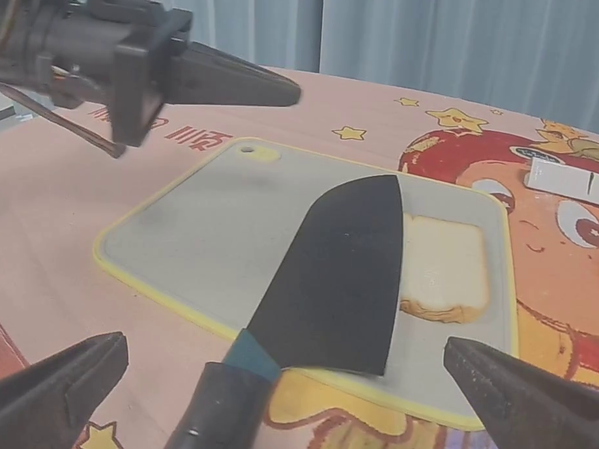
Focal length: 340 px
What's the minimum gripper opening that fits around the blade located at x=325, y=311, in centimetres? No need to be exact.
Close to 7 cm.
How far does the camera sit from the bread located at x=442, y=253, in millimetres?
It's about 190 mm away.
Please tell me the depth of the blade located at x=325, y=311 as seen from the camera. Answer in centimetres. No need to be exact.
Its depth is about 16 cm.
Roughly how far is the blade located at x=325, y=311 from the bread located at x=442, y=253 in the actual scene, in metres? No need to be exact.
The distance is about 0.08 m.
